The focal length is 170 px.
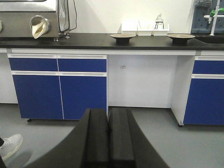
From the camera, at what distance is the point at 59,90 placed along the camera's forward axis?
4.811 ft

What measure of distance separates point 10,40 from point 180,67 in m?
1.501

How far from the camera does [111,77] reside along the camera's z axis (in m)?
1.776

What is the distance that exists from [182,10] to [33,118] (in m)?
1.870

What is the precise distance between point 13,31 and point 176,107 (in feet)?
5.269

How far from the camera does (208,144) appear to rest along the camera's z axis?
1.382 metres

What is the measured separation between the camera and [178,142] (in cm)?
141.5

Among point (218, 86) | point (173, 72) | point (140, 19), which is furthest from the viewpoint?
point (140, 19)

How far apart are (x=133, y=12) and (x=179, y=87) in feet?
3.021

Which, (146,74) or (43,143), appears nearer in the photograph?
(43,143)

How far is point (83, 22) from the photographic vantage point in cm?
195.8

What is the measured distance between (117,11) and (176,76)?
3.042 feet

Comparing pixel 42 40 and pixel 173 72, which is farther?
pixel 173 72

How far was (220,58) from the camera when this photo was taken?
1286 mm

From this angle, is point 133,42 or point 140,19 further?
point 140,19

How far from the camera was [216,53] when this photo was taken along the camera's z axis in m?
1.275

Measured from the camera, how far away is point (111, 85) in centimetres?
180.6

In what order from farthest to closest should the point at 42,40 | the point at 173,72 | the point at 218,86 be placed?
the point at 173,72 > the point at 42,40 > the point at 218,86

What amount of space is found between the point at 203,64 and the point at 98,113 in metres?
1.413

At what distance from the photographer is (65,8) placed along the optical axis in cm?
174.2

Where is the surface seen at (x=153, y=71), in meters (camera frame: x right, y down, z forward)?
(0.456, -0.045, 1.726)

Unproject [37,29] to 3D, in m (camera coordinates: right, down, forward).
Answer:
(-0.558, -0.372, 1.386)

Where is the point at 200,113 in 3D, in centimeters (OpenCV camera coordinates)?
(77.6, 30.7, 145.7)
